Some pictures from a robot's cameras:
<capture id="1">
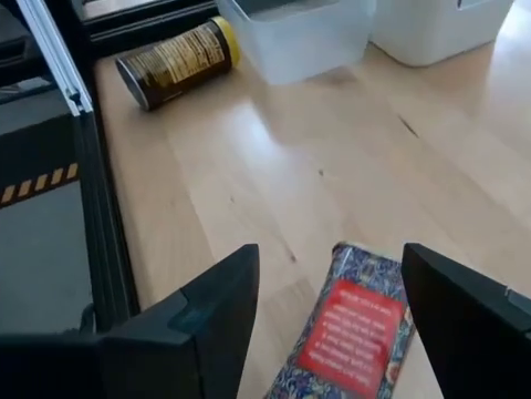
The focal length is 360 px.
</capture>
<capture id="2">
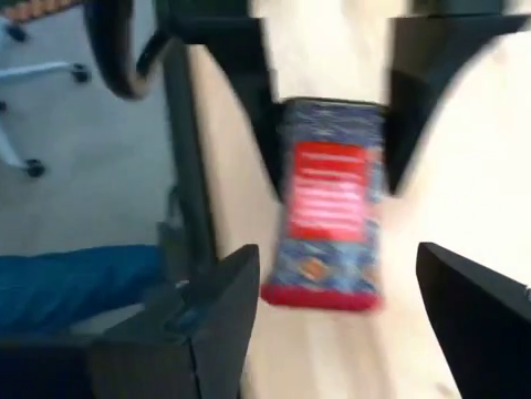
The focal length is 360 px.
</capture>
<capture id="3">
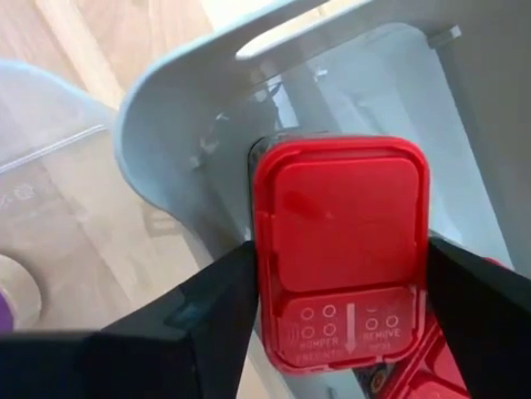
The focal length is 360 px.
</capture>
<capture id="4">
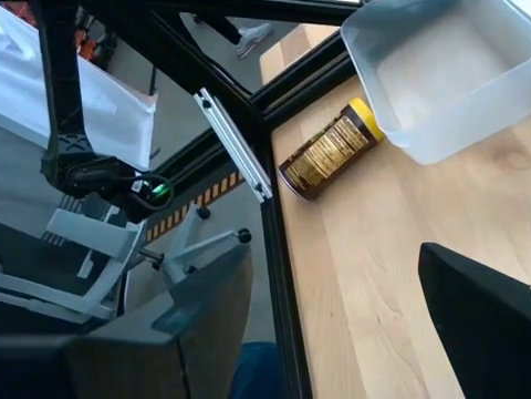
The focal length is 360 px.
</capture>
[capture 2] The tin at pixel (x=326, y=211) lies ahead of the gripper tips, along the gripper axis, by three centimetres.
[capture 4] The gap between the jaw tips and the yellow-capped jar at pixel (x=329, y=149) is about twenty-five centimetres.
